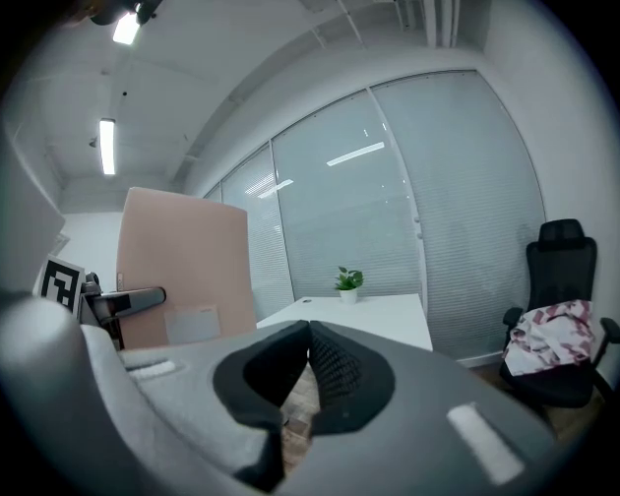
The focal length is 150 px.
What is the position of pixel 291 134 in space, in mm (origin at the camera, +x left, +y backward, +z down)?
(184, -1301, -1169)

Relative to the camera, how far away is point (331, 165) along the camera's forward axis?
3.683 ft

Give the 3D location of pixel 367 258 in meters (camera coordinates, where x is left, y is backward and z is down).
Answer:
(-0.416, -1.034, 0.075)

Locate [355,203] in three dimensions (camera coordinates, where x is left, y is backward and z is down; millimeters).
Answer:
(-339, -1049, -331)

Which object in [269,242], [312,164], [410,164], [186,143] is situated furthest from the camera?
[186,143]

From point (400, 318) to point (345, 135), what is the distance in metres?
1.326

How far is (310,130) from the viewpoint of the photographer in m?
1.191

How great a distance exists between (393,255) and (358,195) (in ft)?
1.626

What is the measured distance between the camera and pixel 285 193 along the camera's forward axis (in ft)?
4.496

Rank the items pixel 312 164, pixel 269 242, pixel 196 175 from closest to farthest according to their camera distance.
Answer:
pixel 312 164 → pixel 269 242 → pixel 196 175

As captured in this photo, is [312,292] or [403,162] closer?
[403,162]

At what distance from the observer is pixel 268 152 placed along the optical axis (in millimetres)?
1486

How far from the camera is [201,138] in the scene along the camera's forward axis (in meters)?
2.172

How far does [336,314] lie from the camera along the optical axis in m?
0.740

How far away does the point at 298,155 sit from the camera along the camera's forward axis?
50.14 inches

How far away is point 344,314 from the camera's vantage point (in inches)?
28.22

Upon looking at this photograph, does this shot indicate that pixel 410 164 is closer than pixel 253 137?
Yes

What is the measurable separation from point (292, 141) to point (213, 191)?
1.733m

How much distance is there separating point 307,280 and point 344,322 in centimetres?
69.5

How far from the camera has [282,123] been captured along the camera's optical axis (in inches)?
53.45

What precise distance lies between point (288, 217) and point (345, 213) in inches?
21.53

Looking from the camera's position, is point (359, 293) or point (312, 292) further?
point (312, 292)

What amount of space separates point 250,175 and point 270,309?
1623 millimetres
